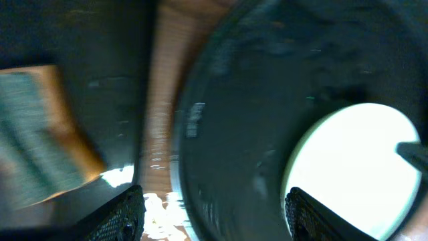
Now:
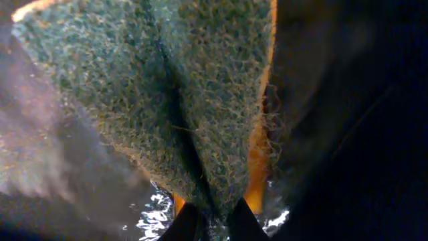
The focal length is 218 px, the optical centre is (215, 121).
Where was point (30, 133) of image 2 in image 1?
out of view
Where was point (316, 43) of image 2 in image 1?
[101, 83]
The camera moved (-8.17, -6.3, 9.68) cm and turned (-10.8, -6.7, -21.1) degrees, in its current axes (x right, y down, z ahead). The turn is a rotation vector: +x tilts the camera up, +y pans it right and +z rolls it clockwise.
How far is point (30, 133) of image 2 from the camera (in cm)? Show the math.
Same point in image 1: out of view, so can't triangulate
Depth by eye ≈ 7.8 cm
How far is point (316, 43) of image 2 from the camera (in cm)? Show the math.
Same point in image 1: (101, 83)
Lens distortion: small
With the camera's turn undone = (101, 83) rotated by (10.8, 6.7, 21.1) degrees = (154, 7)
Parallax in x = 154 − 316 = -162 px
Pixels from centre = 154 − 215 = -61 px
Depth = (focal length × move right − pixels from centre × move ahead) / parallax = (218 × (-8.17) − (-61) × 9.68) / (-162) = (-1781.06 − (-590.48)) / (-162) = -1190.58 / (-162) = 7.3 cm
